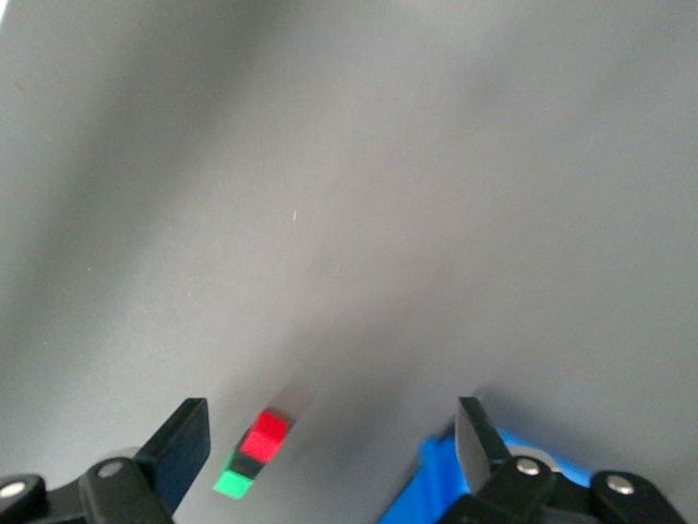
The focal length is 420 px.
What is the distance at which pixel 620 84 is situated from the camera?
0.39 m

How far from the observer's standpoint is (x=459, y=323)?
17.96 inches

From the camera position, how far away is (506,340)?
18.19 inches

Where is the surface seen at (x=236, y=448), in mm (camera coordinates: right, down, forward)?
(-131, 209, 476)

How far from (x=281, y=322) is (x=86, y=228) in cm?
21.8

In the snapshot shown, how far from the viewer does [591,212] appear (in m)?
0.42

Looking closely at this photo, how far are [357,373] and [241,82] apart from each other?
0.32 meters

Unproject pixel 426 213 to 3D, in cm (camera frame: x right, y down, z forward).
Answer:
(7.4, -5.0, 41.9)

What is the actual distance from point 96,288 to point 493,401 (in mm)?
453

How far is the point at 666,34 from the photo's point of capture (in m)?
0.37

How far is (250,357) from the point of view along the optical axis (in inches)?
18.44

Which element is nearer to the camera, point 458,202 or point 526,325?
point 458,202

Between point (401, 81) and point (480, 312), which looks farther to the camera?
point (480, 312)

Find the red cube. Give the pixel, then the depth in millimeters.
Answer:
(264,438), 465 millimeters

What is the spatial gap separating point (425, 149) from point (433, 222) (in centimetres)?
7.2

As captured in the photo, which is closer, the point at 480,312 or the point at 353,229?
the point at 353,229

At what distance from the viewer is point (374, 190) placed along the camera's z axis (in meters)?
0.41

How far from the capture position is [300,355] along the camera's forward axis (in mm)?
469
